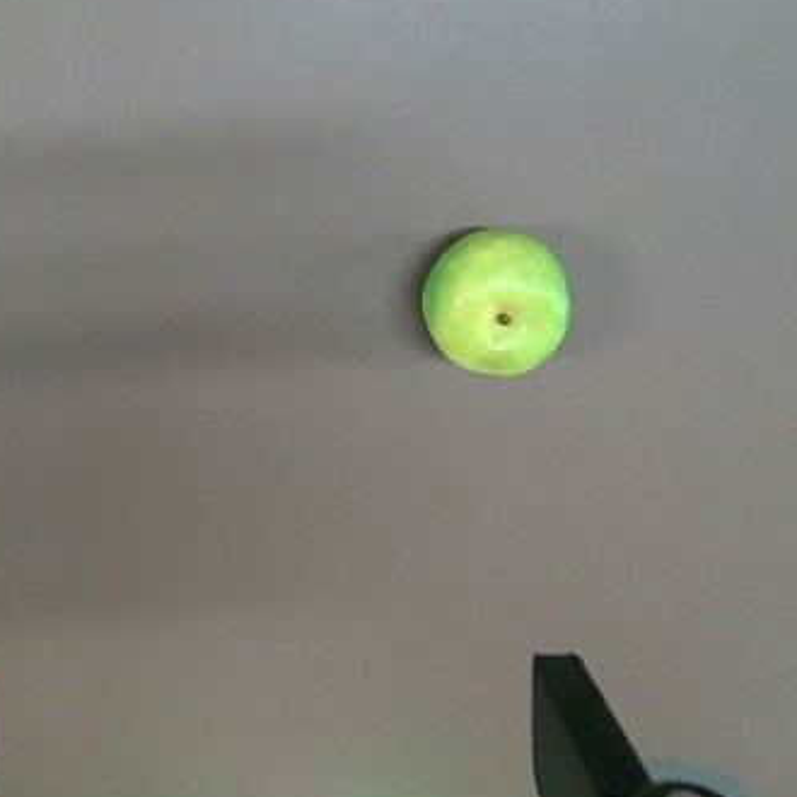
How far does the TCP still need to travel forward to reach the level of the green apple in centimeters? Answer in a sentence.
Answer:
The fingertips would draw even with the green apple after a forward move of 34.4 cm.
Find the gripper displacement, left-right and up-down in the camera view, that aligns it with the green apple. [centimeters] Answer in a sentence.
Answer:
Pointing the fingers straight at the green apple calls for a shift of 10.8 cm to the right and 4.1 cm up.
